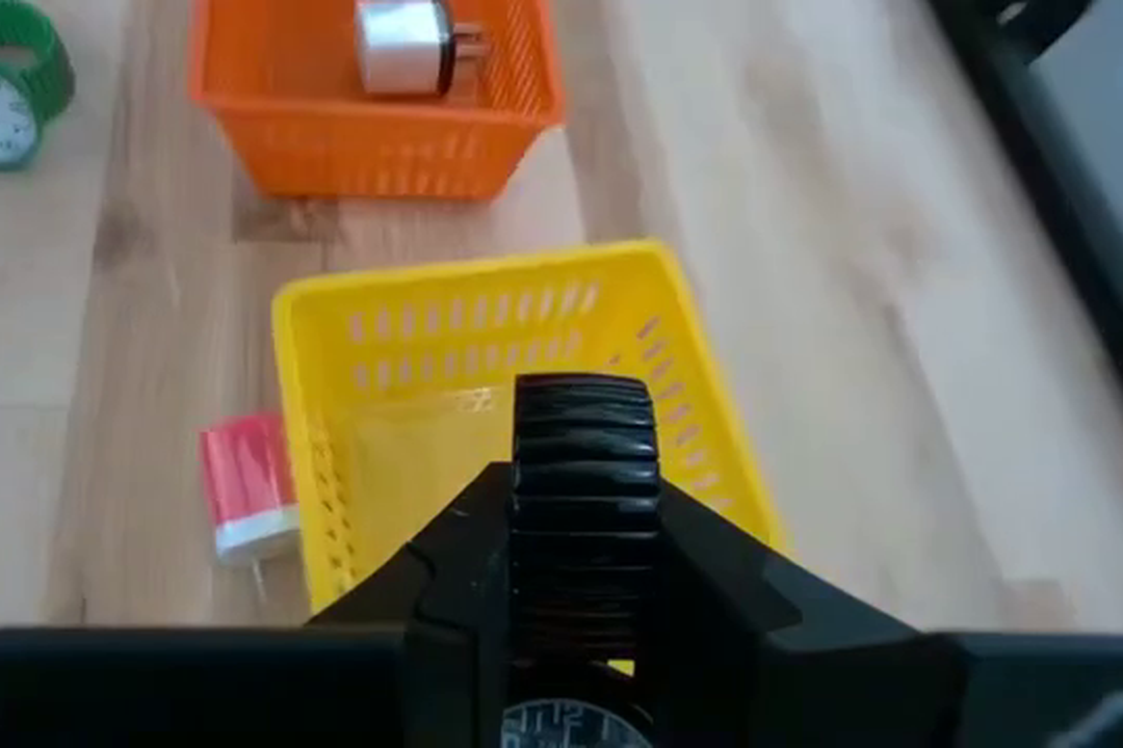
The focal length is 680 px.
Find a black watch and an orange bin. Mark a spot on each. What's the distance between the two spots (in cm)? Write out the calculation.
Black watch: at (581, 468), depth: about 9.2 cm
Orange bin: at (377, 161), depth: about 22.7 cm
Difference across the image: about 10.1 cm
Depth difference = 22.7 - 9.2 = 13.5 cm
Total distance = sqrt(difference across the image^2 + depth difference^2) = sqrt(10.1^2 + 13.5^2) = 16.9 cm
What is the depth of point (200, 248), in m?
0.234
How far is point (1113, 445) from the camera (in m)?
0.270
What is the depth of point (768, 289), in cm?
27.1
